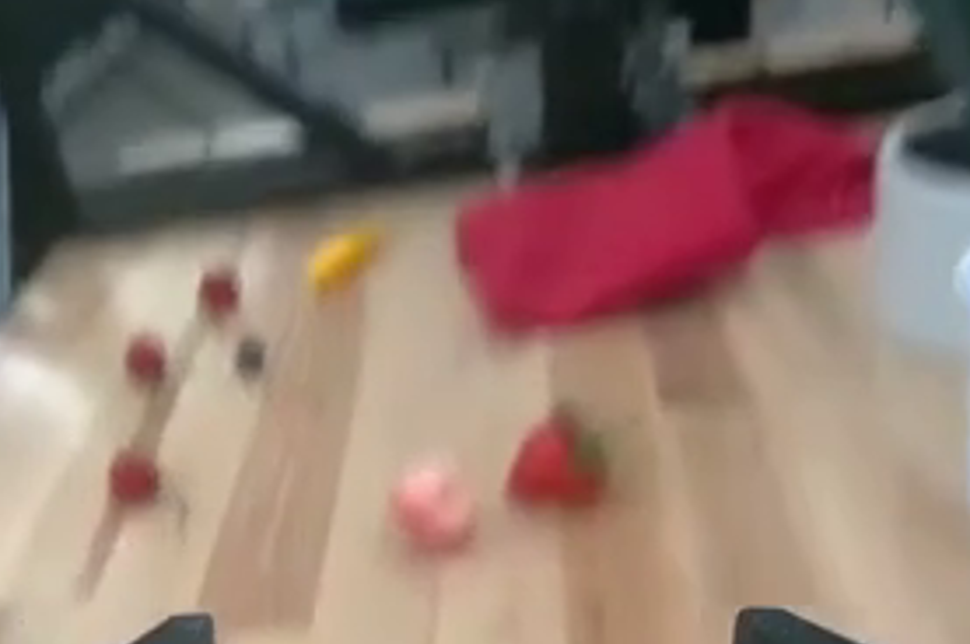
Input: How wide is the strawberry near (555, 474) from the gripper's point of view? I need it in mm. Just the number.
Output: 32
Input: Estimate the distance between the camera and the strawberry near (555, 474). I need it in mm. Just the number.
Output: 418
